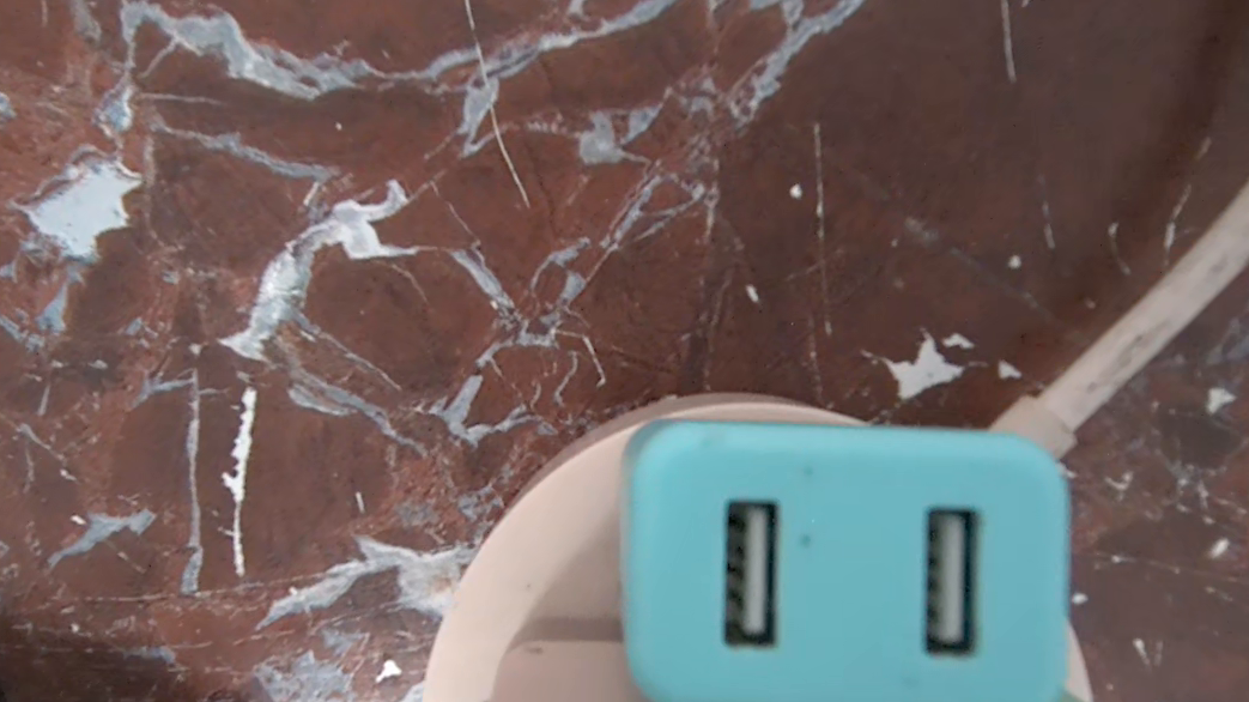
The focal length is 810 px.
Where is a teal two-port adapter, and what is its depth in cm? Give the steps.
Position in the image: (842, 562)
Endpoints: (621, 567), (1066, 584)
Span in the image = √((1066 - 621)² + (584 - 567)²) = 445 px
Physical span ≈ 4.1 cm
Distance from the camera = focal length × physical span / span in the image = 810 × 4.1 / 445 = 7.5 cm
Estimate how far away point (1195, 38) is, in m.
0.142
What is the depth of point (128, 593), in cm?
15.4
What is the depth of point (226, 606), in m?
0.153
